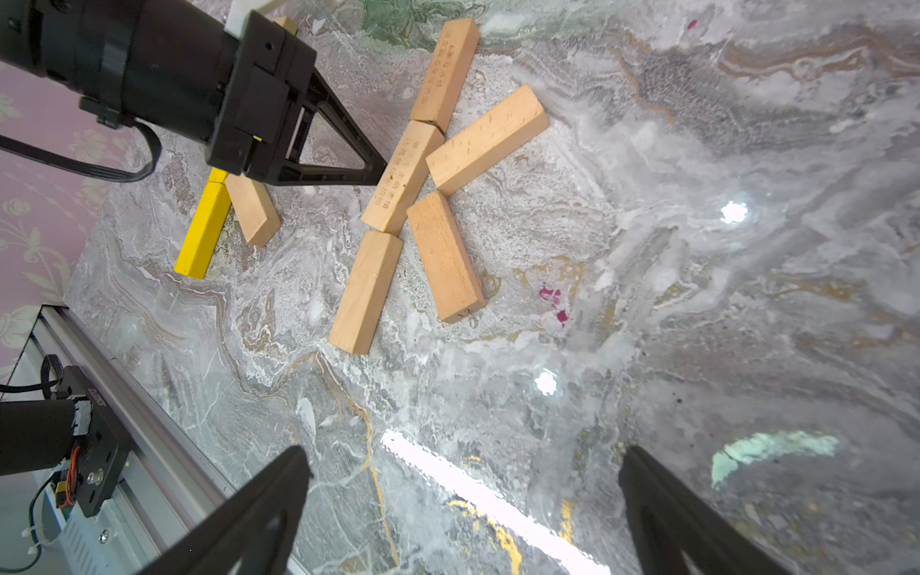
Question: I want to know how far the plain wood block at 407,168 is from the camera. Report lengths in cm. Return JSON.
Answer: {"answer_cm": 21.8}

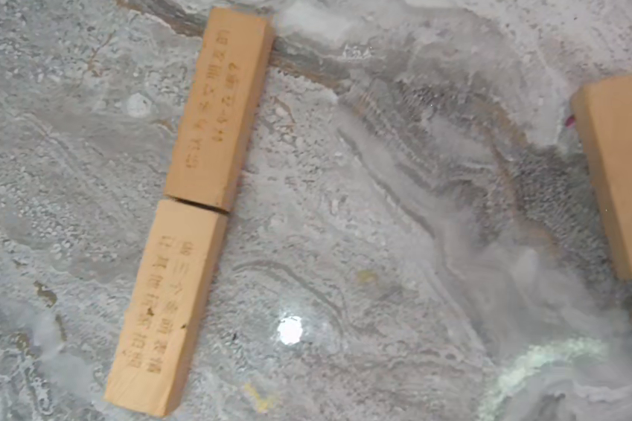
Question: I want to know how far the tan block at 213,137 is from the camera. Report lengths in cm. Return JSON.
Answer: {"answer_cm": 19.9}

